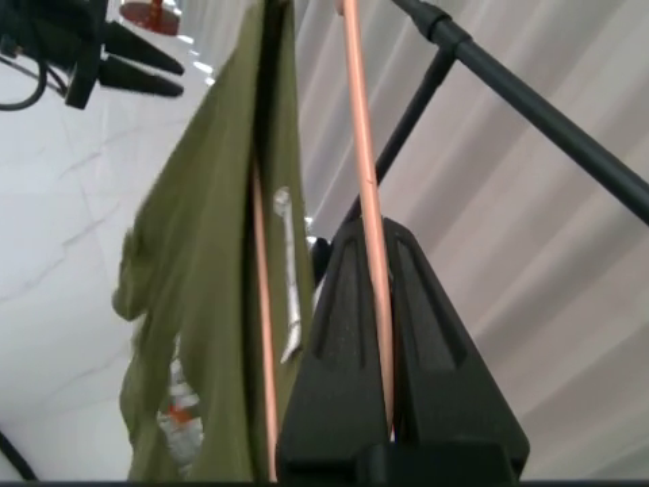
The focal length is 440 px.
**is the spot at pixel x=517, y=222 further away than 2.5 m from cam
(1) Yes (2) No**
2

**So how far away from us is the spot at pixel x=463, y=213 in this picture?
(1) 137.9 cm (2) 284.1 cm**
1

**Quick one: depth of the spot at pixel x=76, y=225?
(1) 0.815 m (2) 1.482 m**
2

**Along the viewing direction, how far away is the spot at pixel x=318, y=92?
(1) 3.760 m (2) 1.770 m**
2

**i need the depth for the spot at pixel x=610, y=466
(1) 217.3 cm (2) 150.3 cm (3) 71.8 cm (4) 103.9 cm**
4

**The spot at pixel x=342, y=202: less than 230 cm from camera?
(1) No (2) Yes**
2

